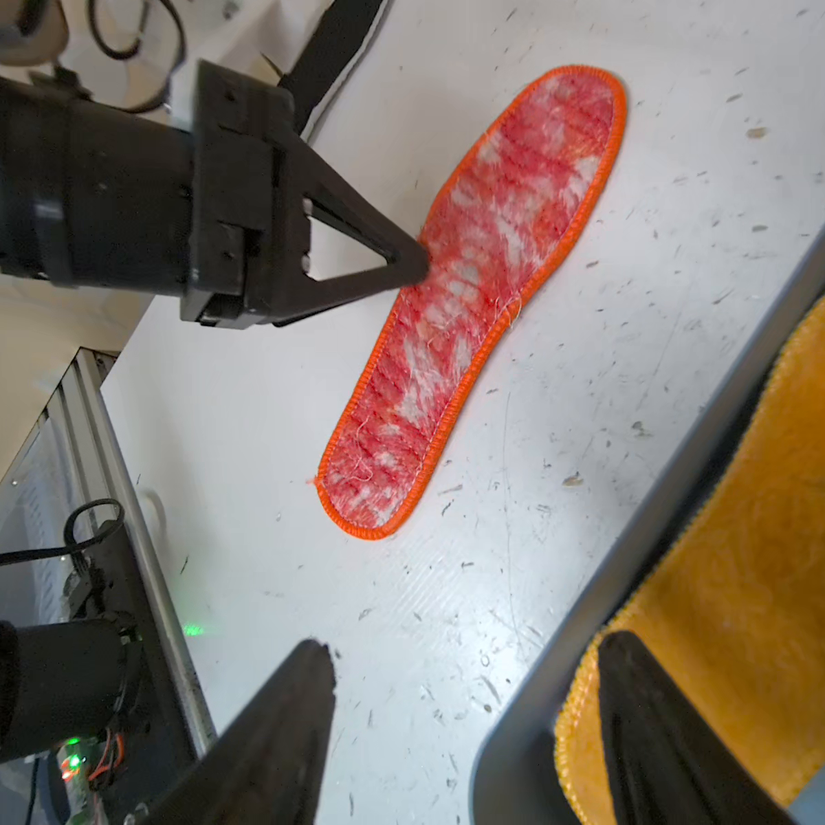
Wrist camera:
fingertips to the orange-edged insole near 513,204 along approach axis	0.19 m
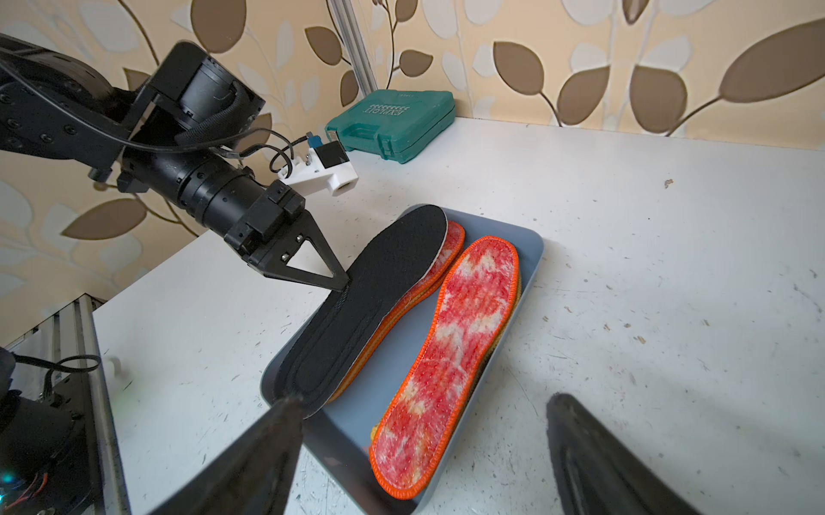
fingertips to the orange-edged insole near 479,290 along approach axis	0.18 m
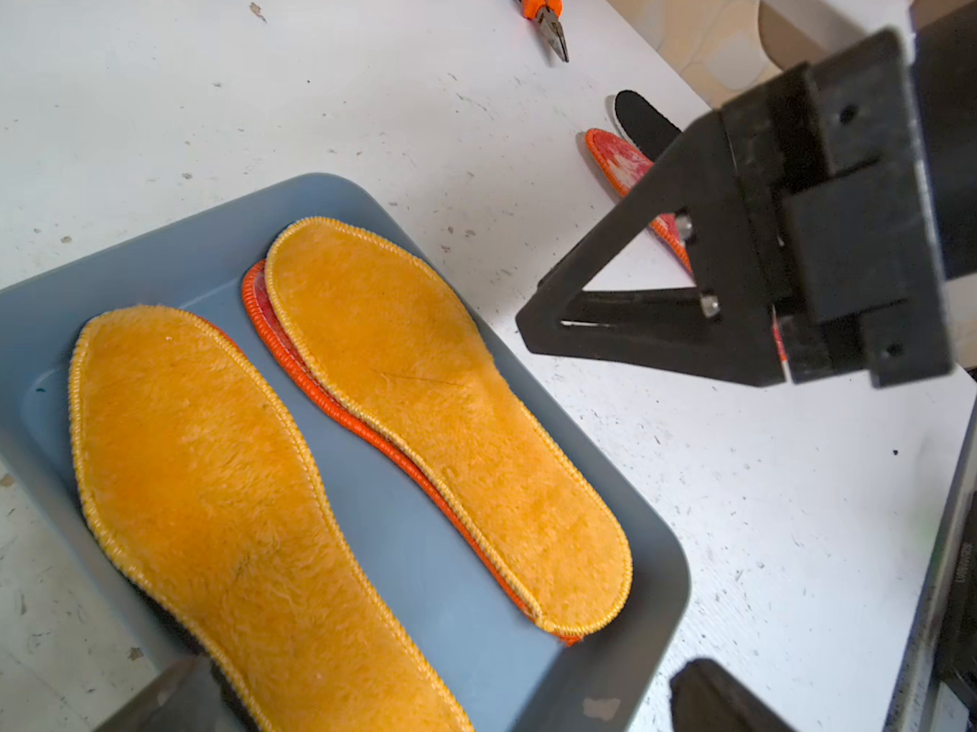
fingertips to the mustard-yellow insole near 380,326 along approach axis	0.17 m
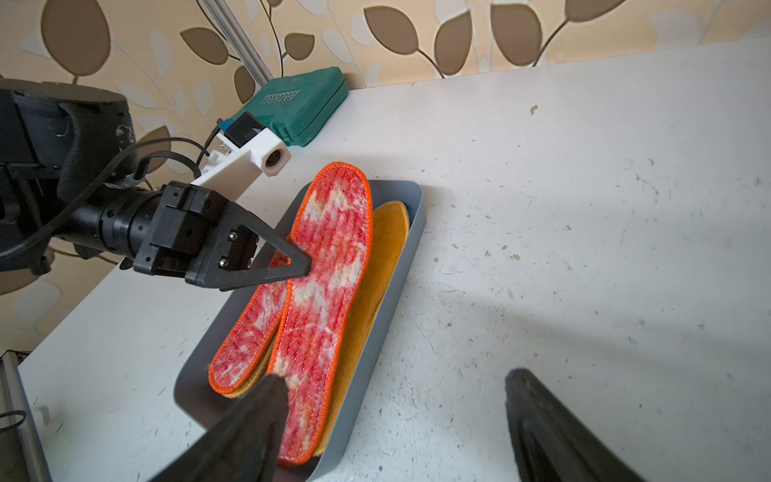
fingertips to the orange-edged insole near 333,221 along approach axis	0.17 m
